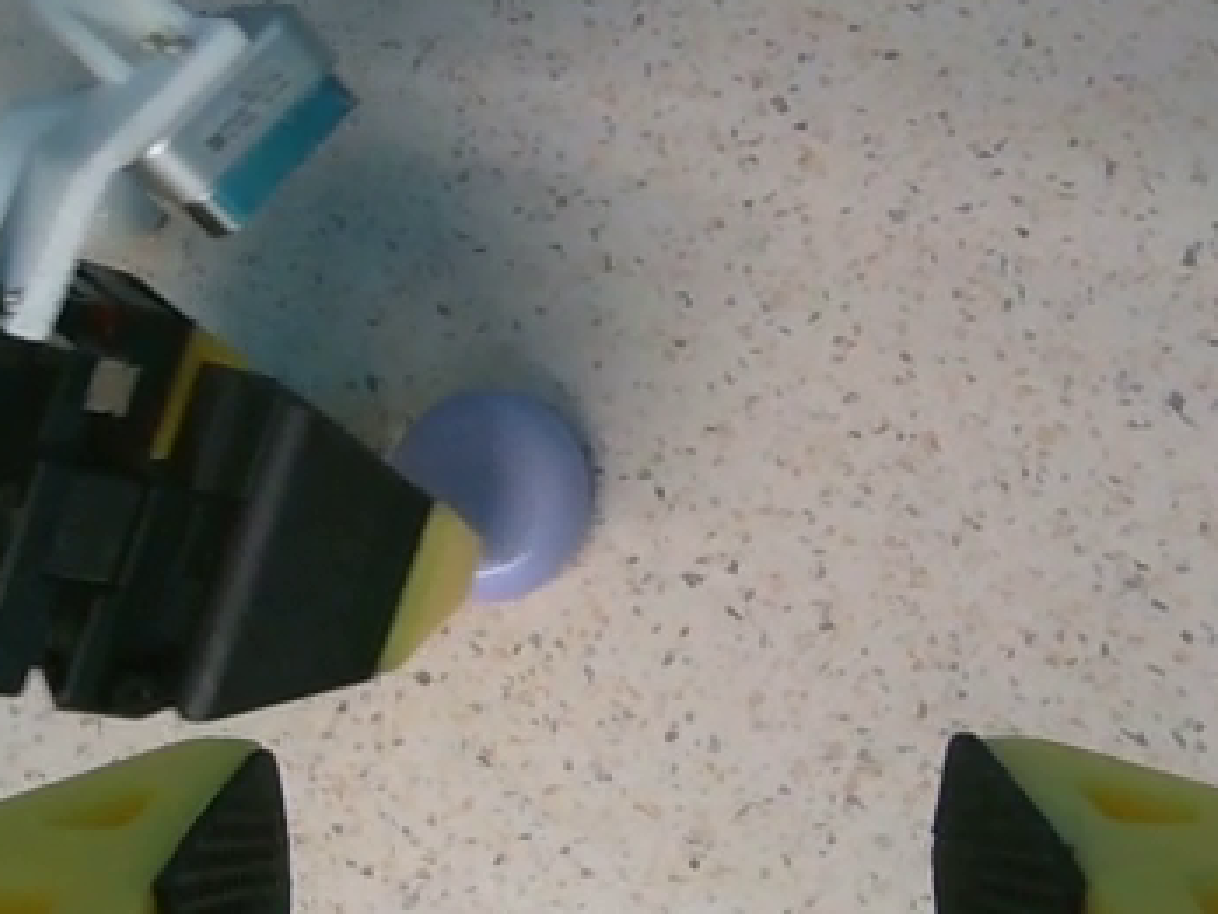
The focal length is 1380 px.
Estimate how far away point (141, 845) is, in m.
0.07
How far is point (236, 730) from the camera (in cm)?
34.2
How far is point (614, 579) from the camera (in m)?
0.32
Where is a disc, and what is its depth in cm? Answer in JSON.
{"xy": [509, 488], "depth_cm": 30.9}
